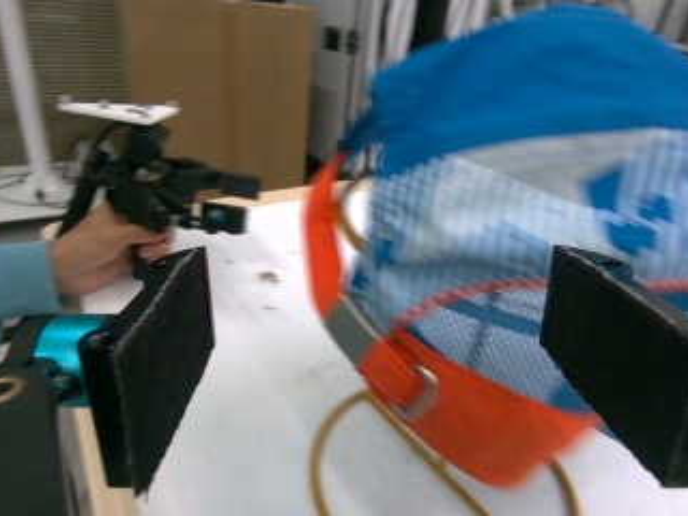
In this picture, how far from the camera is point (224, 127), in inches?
About 74.7in from the camera.

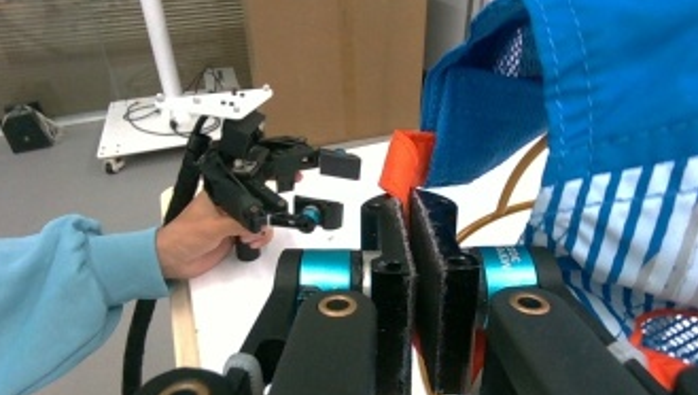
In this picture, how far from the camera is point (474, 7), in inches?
About 79.5in from the camera.

